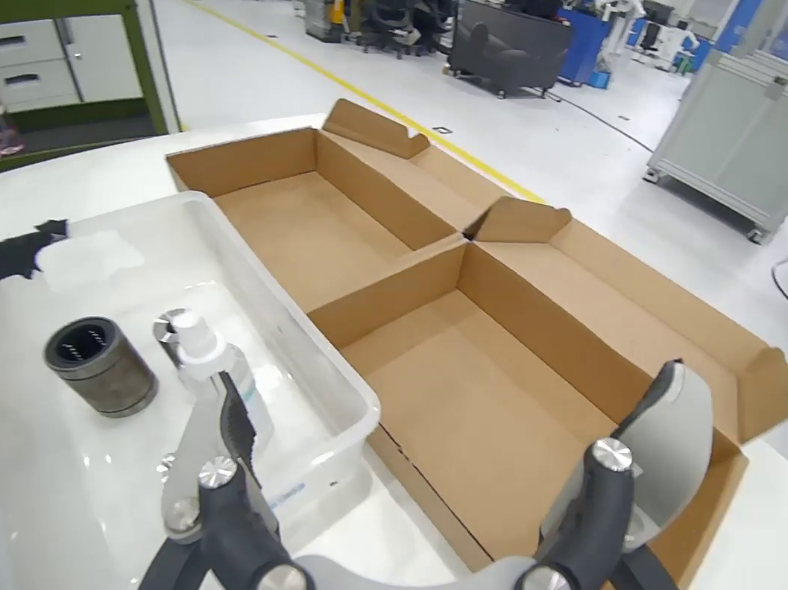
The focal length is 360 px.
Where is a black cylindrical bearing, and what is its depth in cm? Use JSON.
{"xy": [101, 369], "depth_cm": 24.6}
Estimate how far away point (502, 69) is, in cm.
295.8
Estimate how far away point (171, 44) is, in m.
2.747
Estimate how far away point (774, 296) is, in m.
1.734
